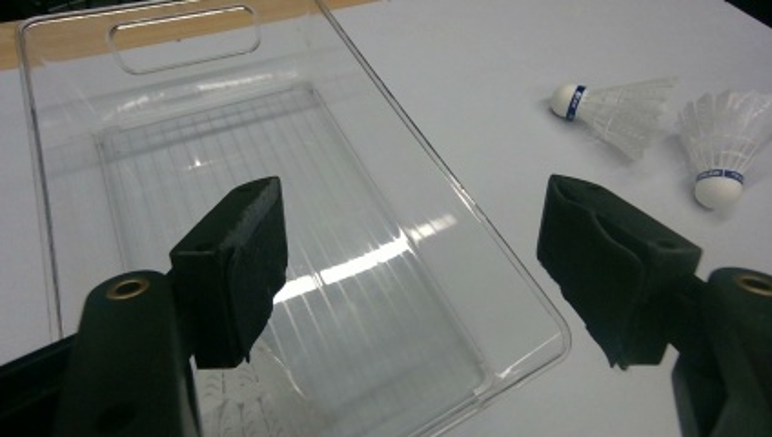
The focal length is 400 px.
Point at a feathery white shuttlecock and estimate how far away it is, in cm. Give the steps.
Location: (725, 122)
Edge pixels: (725, 91), (725, 206)
Apparent span = 206 - 91 = 115 px
Physical span ≈ 8.3 cm
Distance = focal length * physical span / apparent span = 400 * 8.3 / 115 = 28.9 cm
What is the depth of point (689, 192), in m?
0.299
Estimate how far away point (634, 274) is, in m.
0.074
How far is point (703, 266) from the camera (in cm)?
26.1
